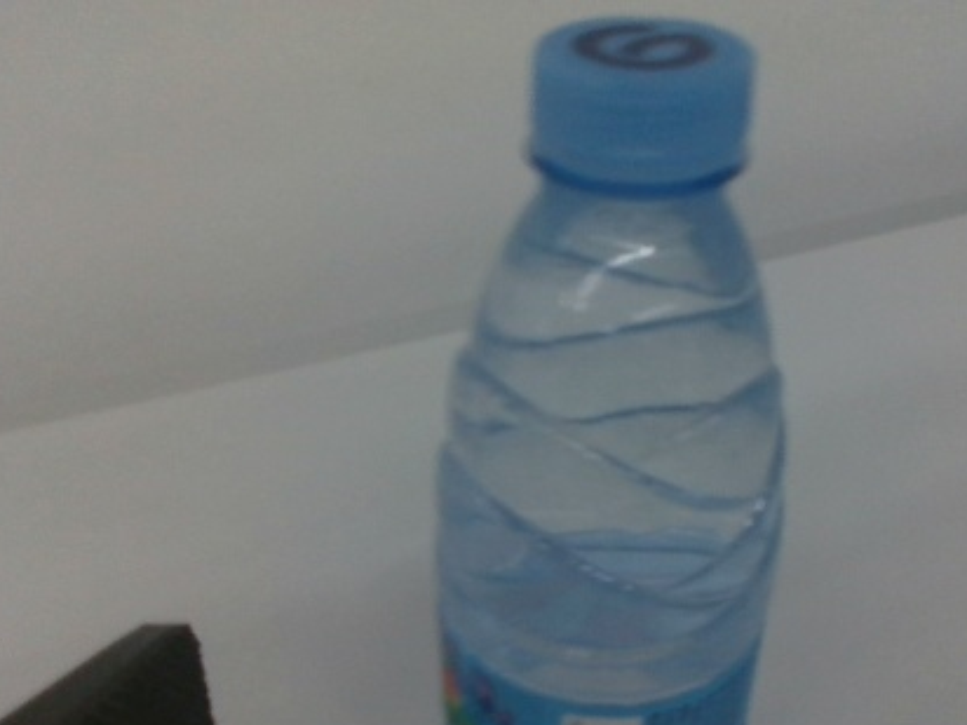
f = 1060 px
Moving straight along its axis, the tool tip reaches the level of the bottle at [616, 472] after 5.8 centimetres.
